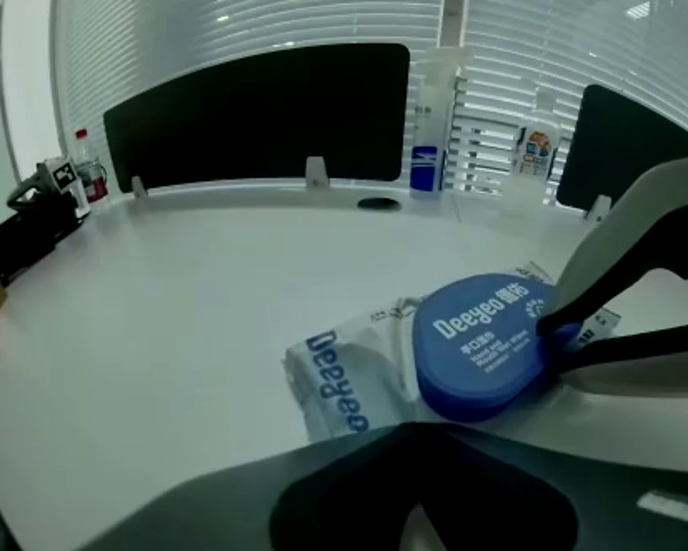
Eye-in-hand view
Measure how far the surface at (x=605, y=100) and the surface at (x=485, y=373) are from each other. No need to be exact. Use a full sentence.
From the surface at (x=605, y=100) to the surface at (x=485, y=373) it is 21 in.

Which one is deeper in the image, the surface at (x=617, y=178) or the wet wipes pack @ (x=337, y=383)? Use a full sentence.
In this photo, of the wet wipes pack @ (x=337, y=383) and the surface at (x=617, y=178), the more distant one is the surface at (x=617, y=178).

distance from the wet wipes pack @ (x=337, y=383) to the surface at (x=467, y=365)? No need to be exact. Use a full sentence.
Measured point to point, the wet wipes pack @ (x=337, y=383) and the surface at (x=467, y=365) are 3 in apart.

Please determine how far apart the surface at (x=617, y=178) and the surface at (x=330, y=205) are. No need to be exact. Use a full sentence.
The segment joining the surface at (x=617, y=178) and the surface at (x=330, y=205) has a length of 21 in.

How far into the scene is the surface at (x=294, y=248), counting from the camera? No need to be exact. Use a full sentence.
Along the camera's viewing axis, the surface at (x=294, y=248) is 11 in out.

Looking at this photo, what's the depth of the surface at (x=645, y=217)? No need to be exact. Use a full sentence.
In this image, the depth of the surface at (x=645, y=217) is roughly 2 in.

